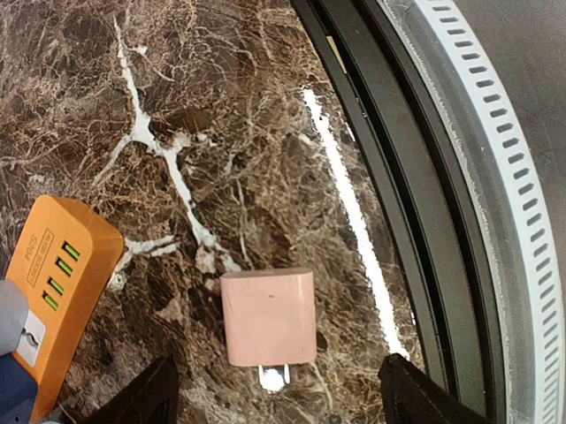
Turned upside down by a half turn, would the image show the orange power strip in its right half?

Yes

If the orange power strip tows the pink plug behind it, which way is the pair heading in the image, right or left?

Left

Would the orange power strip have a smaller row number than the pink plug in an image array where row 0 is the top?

Yes

